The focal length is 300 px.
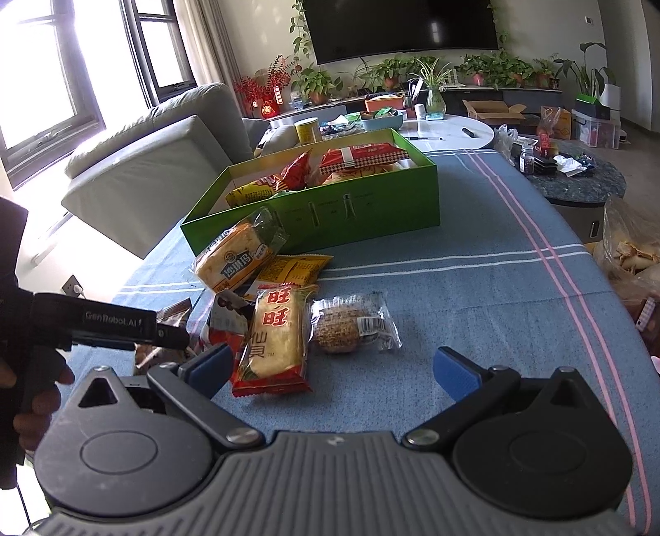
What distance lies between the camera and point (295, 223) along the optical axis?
1.002 feet

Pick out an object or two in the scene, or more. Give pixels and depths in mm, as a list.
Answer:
- rice-cracker packet (276, 337): 205 mm

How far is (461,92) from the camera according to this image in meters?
2.014

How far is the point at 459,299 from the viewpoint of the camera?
0.736 ft

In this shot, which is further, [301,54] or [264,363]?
[301,54]

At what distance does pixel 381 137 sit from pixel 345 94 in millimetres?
2184

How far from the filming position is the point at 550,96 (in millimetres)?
1834

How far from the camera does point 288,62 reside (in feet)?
6.809

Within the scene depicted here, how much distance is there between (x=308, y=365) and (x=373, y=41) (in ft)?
8.653

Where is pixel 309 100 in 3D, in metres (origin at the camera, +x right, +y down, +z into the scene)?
(-0.190, -1.410, 2.230)

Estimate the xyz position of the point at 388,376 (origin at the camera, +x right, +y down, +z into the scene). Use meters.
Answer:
(0.036, 0.067, 0.187)

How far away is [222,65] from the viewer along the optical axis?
1.958 metres

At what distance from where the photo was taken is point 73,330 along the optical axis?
0.408ft

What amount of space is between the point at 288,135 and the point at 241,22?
193.4cm

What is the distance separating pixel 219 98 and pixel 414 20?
2.213 metres

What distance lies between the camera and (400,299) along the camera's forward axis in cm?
24.0

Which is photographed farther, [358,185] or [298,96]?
[298,96]

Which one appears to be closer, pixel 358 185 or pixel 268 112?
pixel 358 185
